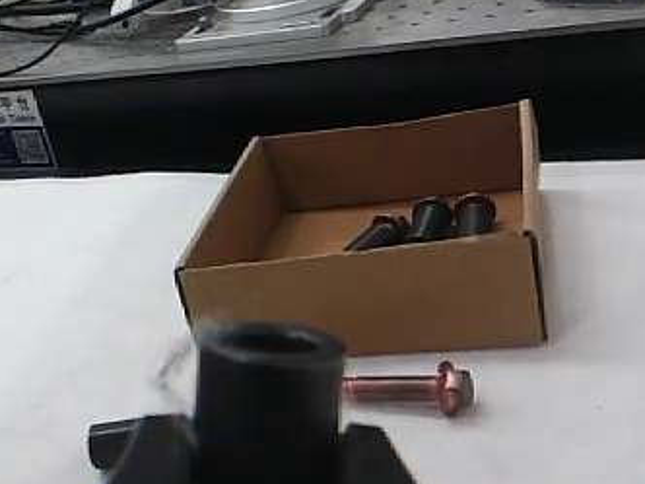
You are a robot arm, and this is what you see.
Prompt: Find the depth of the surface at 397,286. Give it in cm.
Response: 37.3 centimetres

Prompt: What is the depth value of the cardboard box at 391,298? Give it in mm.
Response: 377 millimetres

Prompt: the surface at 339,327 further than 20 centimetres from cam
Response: yep

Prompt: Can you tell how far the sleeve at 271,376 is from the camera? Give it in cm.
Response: 10.5 centimetres

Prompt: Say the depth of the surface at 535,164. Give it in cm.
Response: 42.8 centimetres

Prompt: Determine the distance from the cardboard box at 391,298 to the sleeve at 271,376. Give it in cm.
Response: 27.4 centimetres

